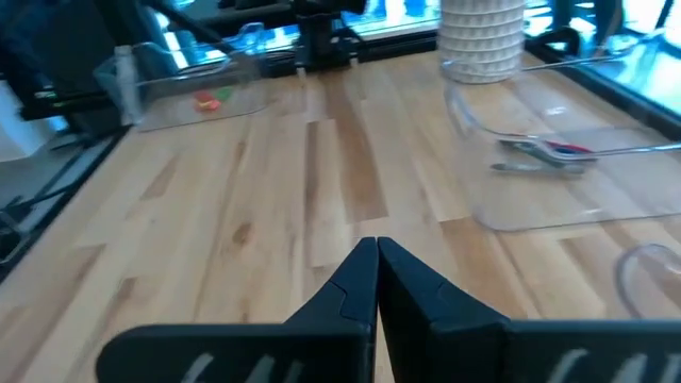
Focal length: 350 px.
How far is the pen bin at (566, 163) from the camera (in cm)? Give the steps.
Physical size ≈ 22.8 cm
Opposite edges: (456, 148), (653, 128)
Size in pixels = √((653 − 456)² + (148 − 128)²) = 198 px
Depth = focal length × physical size / size in pixels = 350 × 22.8 / 198 = 40.3 cm
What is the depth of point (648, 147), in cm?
37.8
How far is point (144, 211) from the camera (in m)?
0.413
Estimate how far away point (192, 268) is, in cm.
33.2
